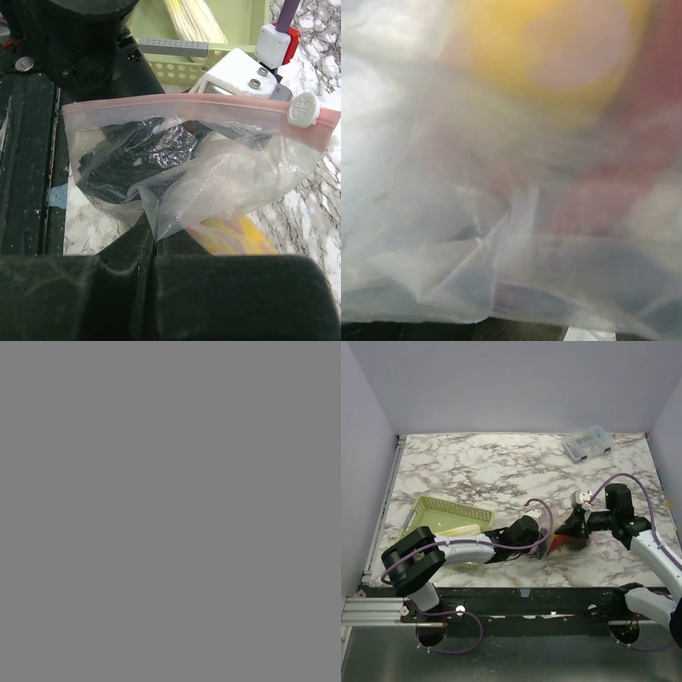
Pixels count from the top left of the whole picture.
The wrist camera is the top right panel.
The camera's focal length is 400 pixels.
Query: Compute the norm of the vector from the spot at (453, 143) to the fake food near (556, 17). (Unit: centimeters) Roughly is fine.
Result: 7 centimeters
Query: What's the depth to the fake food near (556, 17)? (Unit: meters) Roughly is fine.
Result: 0.18 meters
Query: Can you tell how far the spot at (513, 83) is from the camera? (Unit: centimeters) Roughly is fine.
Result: 18 centimeters
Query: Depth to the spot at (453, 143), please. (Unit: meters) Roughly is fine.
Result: 0.17 meters
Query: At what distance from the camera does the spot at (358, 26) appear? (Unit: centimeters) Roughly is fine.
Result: 16 centimeters
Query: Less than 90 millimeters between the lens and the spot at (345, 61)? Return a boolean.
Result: false
